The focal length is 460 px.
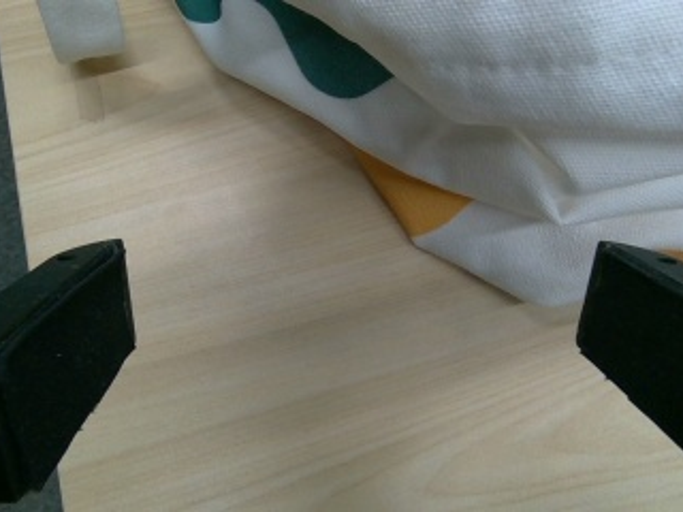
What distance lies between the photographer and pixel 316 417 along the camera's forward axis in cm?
15.3

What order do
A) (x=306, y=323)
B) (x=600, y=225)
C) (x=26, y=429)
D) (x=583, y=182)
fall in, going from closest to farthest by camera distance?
(x=26, y=429)
(x=583, y=182)
(x=600, y=225)
(x=306, y=323)

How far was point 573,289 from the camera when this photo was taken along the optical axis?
14.9cm

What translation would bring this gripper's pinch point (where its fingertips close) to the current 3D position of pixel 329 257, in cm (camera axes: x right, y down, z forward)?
(-0.9, -0.7, 5.2)

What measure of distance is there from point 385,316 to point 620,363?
84 millimetres

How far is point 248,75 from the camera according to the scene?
6.34 inches

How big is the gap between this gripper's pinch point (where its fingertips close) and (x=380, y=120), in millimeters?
55

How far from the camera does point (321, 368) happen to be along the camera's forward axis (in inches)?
6.16

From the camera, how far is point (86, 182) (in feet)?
0.554

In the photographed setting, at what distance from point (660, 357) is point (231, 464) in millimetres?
123

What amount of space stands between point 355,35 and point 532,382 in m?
0.124

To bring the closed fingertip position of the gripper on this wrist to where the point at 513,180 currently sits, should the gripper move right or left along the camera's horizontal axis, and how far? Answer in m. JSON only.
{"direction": "right", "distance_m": 0.041}

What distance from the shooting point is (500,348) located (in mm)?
161

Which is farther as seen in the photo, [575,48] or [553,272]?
[553,272]

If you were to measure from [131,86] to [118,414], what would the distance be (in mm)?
124

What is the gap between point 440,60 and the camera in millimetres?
93

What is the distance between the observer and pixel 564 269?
0.146 m

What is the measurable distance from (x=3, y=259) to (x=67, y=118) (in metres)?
0.776

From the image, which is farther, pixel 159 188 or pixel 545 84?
pixel 159 188

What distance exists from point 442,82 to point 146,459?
5.58 inches

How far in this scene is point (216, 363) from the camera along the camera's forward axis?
0.509ft

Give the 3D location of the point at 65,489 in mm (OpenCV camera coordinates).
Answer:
(-89, 75, 143)

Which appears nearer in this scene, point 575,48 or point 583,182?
point 575,48

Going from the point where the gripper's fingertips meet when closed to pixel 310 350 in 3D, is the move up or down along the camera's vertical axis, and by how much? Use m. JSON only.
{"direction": "down", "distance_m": 0.025}

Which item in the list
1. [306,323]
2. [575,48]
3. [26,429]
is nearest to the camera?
[26,429]

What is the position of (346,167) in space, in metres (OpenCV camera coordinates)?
(0.002, -0.033, 0.174)

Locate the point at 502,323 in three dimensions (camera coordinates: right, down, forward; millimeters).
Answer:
(56, 23, 163)
